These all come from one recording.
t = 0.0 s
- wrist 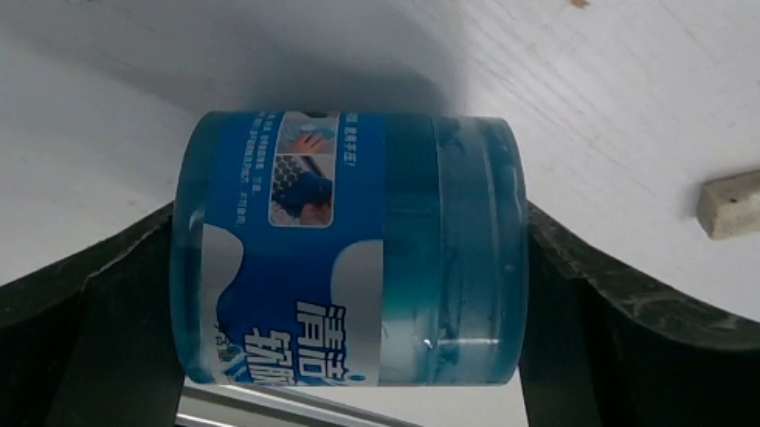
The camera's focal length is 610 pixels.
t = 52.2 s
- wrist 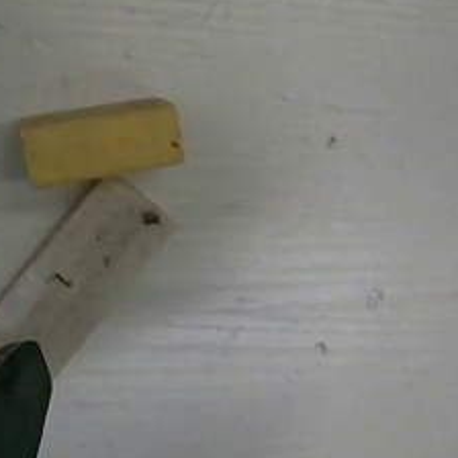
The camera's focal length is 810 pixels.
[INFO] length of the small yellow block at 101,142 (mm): 33
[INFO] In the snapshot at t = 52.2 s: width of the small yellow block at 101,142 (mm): 15
